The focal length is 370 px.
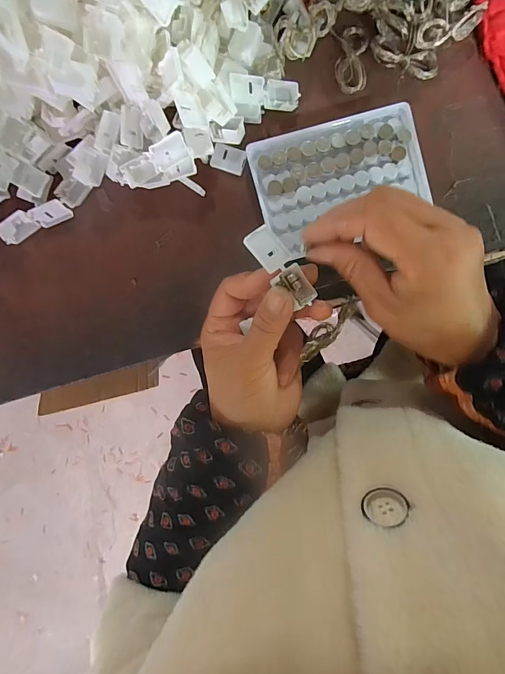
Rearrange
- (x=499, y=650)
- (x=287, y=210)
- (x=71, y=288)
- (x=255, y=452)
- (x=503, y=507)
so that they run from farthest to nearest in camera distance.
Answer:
(x=71, y=288)
(x=287, y=210)
(x=255, y=452)
(x=503, y=507)
(x=499, y=650)

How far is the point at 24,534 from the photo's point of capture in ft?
3.842

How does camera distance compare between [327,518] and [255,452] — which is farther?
[255,452]

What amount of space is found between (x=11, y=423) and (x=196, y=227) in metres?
1.077

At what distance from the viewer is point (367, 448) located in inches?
9.25

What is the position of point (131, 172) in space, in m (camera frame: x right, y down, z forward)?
(-0.094, -0.129, 0.287)

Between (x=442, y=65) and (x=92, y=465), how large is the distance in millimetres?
1191

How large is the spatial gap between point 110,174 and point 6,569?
4.458 ft

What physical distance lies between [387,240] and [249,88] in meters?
0.178

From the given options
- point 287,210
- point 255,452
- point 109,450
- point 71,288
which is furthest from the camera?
point 109,450

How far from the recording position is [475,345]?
0.692ft

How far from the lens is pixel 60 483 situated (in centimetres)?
113.7

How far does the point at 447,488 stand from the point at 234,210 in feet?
0.795

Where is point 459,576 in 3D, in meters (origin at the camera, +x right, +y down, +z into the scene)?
(0.089, 0.101, 0.162)

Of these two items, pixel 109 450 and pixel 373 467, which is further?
pixel 109 450

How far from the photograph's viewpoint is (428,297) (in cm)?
18.9

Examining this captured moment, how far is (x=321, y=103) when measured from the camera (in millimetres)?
284

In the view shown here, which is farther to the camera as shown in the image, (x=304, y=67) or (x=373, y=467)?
(x=304, y=67)

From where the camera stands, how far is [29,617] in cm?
120.0

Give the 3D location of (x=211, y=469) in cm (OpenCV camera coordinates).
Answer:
(-2.6, 8.7, 25.9)

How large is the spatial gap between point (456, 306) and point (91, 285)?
27.7 cm

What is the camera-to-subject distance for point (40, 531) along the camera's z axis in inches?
45.83

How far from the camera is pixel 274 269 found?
22.5 centimetres
